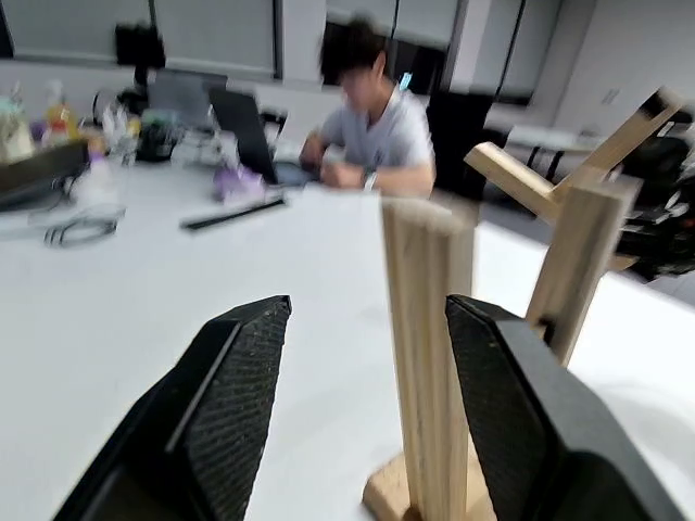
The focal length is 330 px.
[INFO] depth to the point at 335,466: 0.275 m.
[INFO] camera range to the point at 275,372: 0.090 m.
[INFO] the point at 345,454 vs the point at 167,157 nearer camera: The point at 345,454.
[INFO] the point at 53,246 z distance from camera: 0.527 m.
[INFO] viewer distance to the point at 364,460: 0.282 m.
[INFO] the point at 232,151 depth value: 0.772 m.
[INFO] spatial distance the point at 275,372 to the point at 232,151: 0.805 m.
